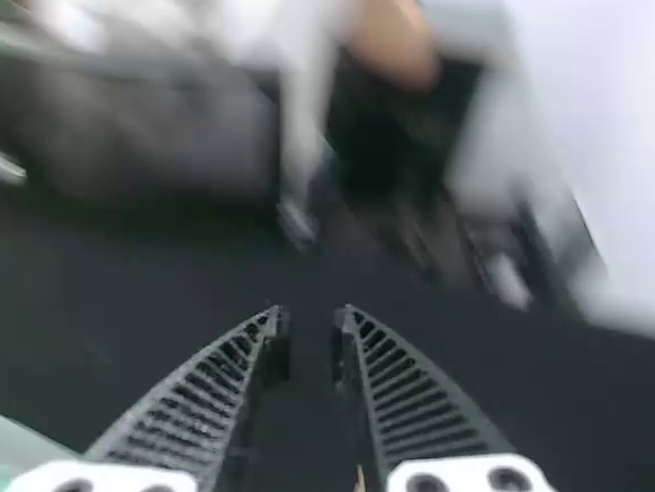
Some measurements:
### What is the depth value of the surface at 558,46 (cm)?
Approx. 63 cm

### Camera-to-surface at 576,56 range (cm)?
Approx. 63 cm

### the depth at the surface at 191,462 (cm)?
Approx. 8 cm

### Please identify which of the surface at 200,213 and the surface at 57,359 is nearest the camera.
The surface at 57,359

